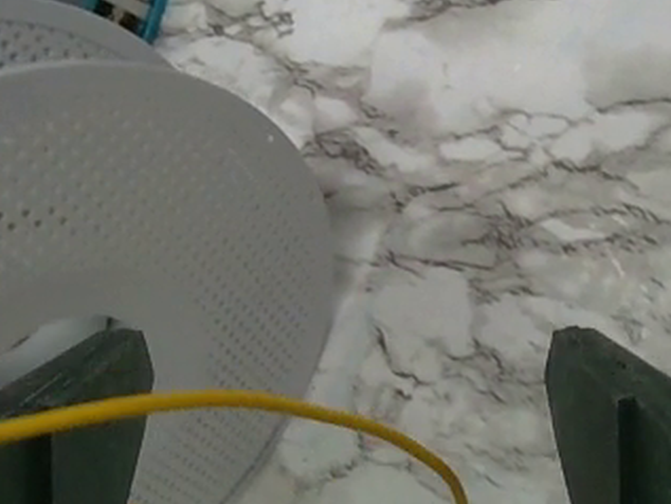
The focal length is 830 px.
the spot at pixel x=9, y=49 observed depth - 24.7cm
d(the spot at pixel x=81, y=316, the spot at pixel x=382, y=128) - 14.0cm
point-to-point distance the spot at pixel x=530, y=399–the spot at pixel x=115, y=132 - 14.9cm
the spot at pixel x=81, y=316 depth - 22.9cm
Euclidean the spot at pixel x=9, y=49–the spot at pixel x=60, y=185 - 6.6cm
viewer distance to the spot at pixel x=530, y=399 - 26.2cm
